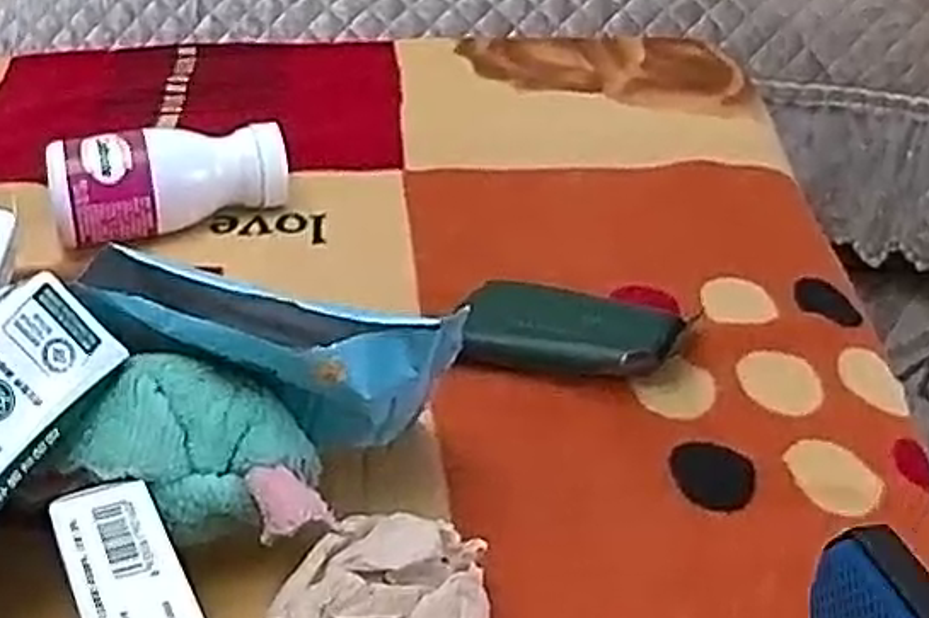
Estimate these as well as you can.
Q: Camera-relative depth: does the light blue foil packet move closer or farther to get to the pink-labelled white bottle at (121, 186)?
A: farther
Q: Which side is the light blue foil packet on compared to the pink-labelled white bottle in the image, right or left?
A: right
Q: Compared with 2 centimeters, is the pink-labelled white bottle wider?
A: Yes.
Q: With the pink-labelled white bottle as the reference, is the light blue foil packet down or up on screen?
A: down
